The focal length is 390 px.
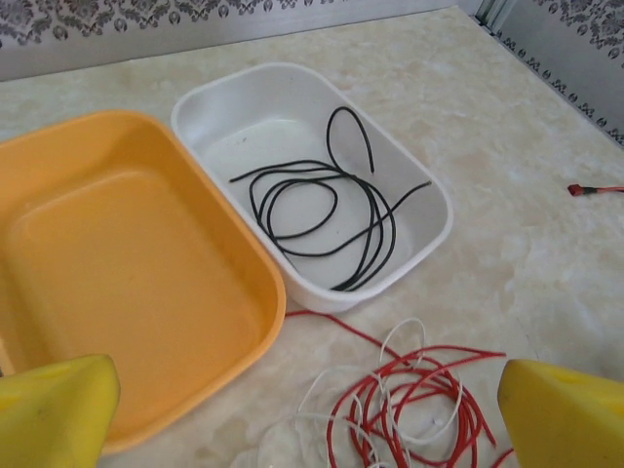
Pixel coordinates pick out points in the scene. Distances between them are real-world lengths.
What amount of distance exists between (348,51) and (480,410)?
45.9cm

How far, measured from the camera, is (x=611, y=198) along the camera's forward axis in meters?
0.45

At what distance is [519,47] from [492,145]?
0.32 m

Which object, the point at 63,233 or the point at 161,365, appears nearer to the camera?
the point at 161,365

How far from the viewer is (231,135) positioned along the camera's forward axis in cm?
40.4

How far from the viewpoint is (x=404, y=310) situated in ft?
1.10

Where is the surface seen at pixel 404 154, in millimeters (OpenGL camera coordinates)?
(88, 74, -343)

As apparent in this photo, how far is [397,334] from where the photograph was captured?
0.32 m

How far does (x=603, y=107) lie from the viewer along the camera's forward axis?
581 mm

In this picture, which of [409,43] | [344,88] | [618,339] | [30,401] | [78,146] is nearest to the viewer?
[30,401]

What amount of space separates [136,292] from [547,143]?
50.9 centimetres

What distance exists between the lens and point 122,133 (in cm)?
32.9

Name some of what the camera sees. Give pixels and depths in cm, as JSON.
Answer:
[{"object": "white tray", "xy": [434, 210], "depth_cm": 33.3}, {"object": "orange tray", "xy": [147, 283], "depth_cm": 31.0}]

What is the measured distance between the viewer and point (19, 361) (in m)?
0.22

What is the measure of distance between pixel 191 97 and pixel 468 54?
0.44 meters

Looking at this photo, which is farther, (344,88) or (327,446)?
(344,88)

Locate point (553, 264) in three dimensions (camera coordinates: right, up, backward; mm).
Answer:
(253, -28, -387)

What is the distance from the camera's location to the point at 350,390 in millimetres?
289
